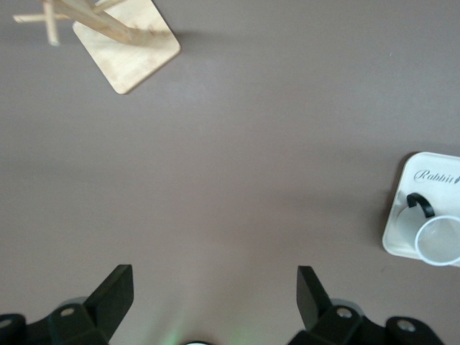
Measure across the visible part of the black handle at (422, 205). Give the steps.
True size ≈ 5.6 cm
Opposite edges: (406, 196), (434, 212)
Size in the image = √((434 − 406)² + (212 − 196)²) = 32 px
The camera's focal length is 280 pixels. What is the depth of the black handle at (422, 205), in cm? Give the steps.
Distance from the camera = focal length × true size / size in the image = 280 × 5.6 / 32 = 49.0 cm
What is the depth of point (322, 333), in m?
0.089
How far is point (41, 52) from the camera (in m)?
0.571
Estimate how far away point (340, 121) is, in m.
0.549
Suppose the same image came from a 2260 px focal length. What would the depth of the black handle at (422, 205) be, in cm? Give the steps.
Distance from the camera = focal length × true size / size in the image = 2260 × 5.6 / 32 = 395.5 cm
